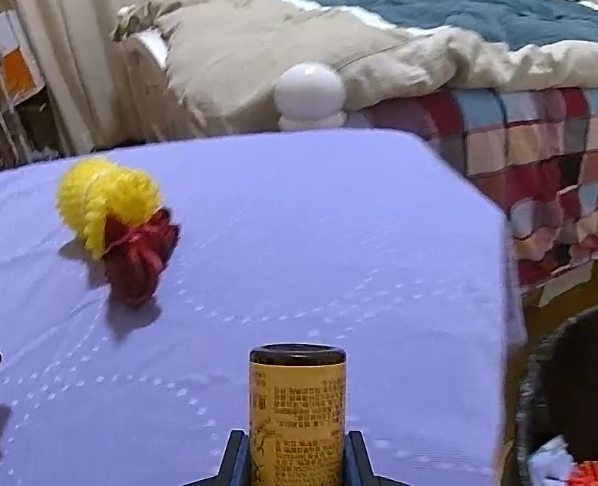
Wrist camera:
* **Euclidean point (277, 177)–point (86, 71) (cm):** 180.2
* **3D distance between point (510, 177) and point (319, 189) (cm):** 39.1
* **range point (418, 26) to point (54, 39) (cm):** 162.7
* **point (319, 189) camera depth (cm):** 29.1
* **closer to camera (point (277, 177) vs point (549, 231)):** point (277, 177)
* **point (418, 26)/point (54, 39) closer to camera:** point (418, 26)
